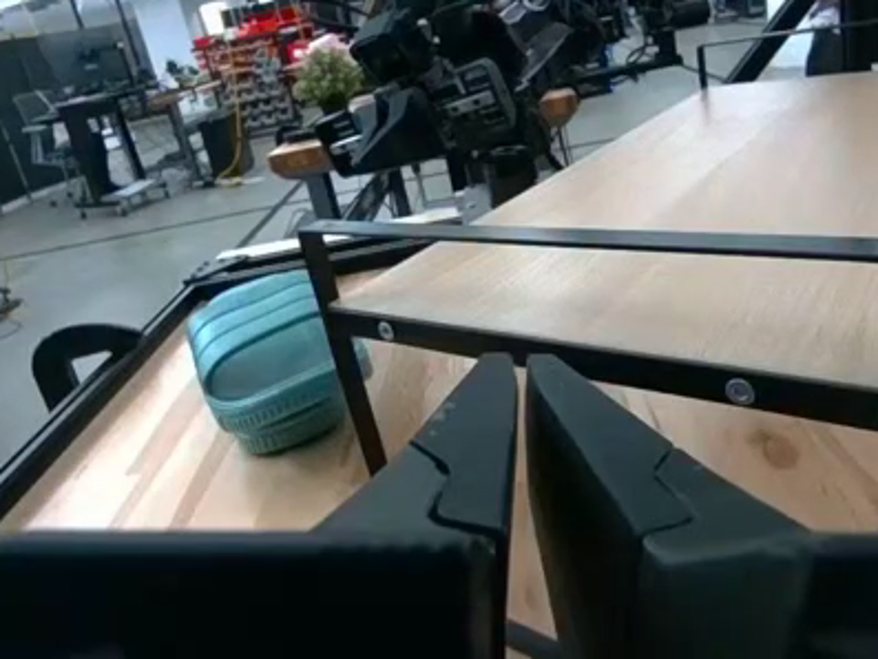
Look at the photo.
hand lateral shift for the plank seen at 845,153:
7 in to the right.
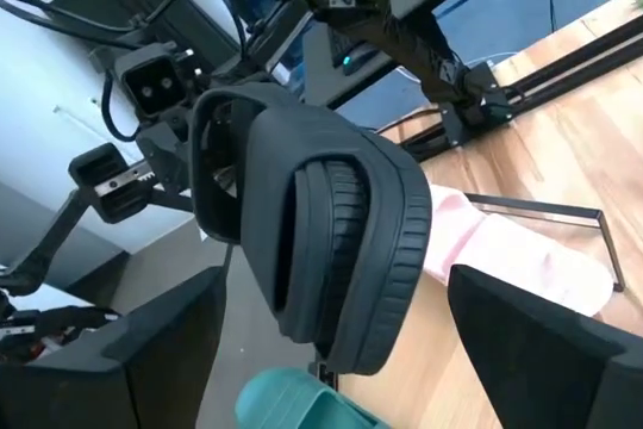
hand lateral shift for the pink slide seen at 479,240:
7 in to the right.
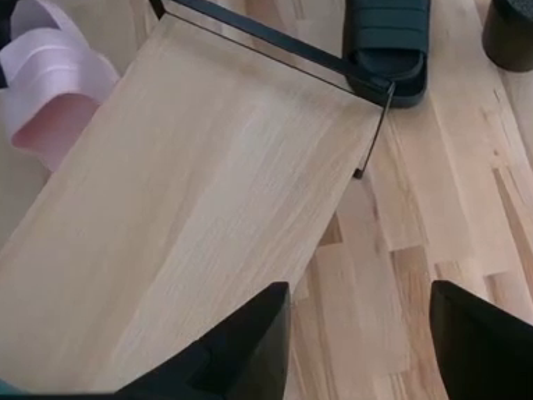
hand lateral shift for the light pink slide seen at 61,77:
9 in to the left.
